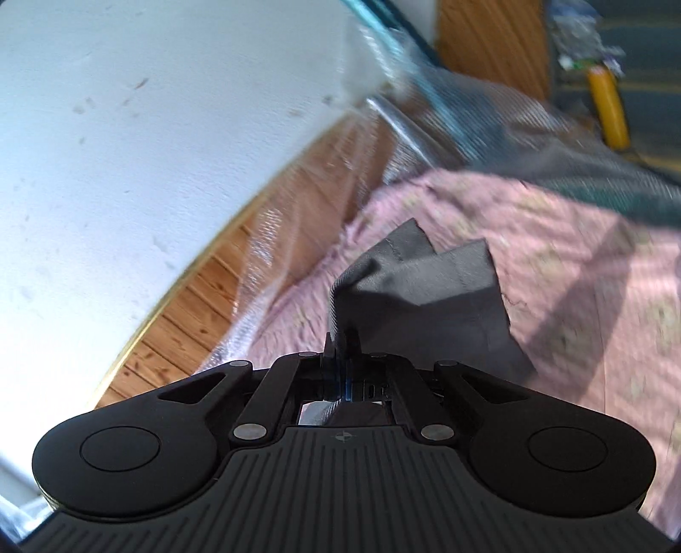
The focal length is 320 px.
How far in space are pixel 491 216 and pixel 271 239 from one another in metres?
0.414

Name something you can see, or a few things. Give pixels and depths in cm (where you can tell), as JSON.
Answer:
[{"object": "pink blanket", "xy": [575, 277], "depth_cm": 31.0}, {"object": "grey trousers", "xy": [426, 306]}]

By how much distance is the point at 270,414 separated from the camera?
6.4 centimetres

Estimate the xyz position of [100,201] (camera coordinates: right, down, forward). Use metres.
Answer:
(-0.508, -0.145, 0.497)

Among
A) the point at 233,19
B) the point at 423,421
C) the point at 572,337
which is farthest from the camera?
the point at 233,19

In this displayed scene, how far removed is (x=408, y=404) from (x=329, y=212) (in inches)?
24.86

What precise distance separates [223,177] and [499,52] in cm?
95.2

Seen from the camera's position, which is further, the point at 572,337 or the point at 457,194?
the point at 457,194

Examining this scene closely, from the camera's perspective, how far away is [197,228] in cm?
60.8

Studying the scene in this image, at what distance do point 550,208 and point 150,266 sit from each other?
74.7cm

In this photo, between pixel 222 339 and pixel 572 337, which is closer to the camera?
pixel 572 337

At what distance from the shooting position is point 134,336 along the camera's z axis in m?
0.600

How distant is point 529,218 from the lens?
413 mm

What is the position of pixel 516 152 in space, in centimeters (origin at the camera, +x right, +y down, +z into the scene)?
(37.3, -26.5, 59.8)

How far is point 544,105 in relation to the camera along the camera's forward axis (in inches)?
22.41

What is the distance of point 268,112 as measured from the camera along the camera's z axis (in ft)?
1.962

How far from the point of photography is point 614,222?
11.88 inches

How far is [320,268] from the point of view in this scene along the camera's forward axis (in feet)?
2.347
